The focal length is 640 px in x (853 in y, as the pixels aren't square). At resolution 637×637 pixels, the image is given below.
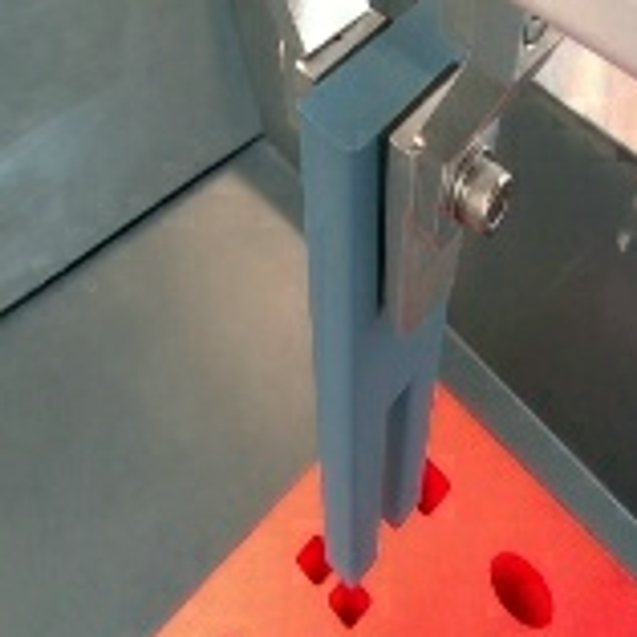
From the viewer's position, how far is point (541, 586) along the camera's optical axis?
0.337 metres

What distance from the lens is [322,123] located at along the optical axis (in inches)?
4.65

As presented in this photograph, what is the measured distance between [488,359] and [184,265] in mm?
247

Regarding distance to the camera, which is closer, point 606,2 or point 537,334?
point 606,2

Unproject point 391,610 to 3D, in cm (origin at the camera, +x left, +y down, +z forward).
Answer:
(-3.9, 11.6, 32.7)

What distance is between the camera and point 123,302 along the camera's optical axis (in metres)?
0.503

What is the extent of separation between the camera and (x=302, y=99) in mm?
123

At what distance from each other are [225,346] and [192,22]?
0.667 feet

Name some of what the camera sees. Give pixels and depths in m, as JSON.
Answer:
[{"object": "peg", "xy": [367, 359], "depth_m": 0.151}]

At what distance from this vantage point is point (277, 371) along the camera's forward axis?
469mm

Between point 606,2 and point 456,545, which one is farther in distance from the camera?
point 456,545

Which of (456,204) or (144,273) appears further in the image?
(144,273)

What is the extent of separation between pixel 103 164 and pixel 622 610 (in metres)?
0.437

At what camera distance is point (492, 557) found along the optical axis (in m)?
0.341

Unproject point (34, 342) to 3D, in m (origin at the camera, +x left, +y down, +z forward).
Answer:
(0.213, 0.014, 0.484)

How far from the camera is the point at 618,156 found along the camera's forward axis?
1.149 feet

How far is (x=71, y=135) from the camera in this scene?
494 millimetres

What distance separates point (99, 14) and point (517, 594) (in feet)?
1.372
